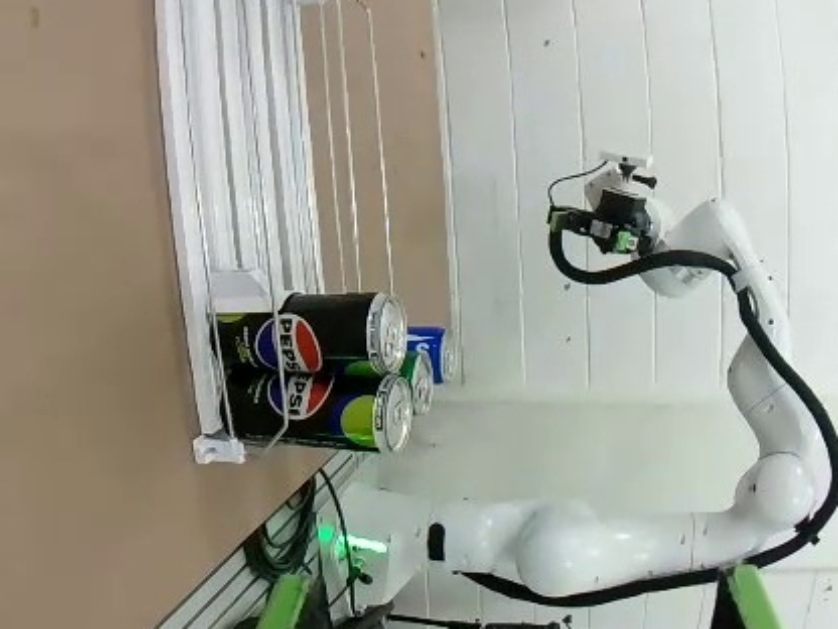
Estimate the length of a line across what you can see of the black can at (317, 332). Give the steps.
True span ≈ 13.5 cm
Edge pixels: (218, 332), (405, 332)
Span in the image = 405 - 218 = 187 px
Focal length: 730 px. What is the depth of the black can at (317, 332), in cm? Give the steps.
Distance = focal length * true span / span in the image = 730 * 13.5 / 187 = 52.7 cm
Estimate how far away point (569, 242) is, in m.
2.007
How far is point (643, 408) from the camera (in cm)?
204.4
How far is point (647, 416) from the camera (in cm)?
204.6
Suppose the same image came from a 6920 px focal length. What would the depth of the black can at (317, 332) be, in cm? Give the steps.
Distance = focal length * true span / span in the image = 6920 * 13.5 / 187 = 499.6 cm
